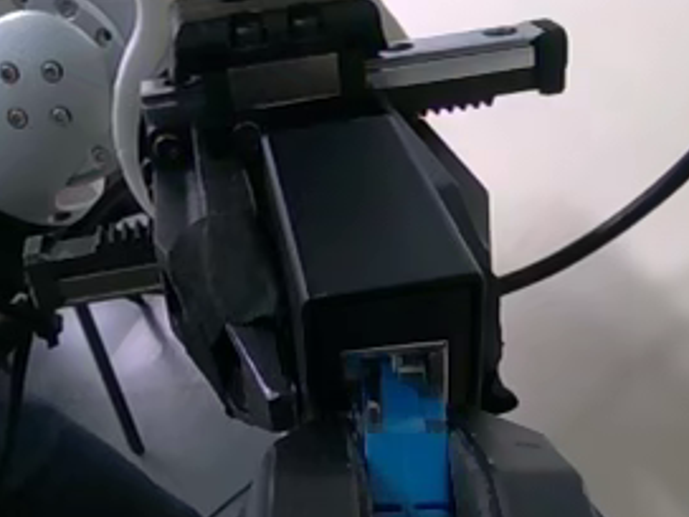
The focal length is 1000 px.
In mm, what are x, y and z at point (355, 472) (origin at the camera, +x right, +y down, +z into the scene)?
(1, 16, 74)

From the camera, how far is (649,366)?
27.5cm

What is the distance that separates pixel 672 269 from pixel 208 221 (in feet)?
0.674

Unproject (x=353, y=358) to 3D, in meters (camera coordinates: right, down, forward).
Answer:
(0.001, 0.010, 0.098)

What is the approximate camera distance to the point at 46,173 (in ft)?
0.866

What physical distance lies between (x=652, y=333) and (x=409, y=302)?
0.669ft

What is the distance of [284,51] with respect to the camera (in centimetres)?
15.7

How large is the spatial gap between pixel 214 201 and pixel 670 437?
16.6 cm

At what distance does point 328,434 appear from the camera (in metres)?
0.081

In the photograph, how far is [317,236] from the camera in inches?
4.14

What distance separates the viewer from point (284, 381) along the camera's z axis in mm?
105

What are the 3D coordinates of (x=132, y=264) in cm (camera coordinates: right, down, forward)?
(-3.8, 0.1, 18.1)

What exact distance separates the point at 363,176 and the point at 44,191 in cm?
17.4

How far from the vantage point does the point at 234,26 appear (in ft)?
0.520

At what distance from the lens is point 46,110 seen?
0.827 ft

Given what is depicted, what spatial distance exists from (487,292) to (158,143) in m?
0.072

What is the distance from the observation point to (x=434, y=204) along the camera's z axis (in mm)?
110
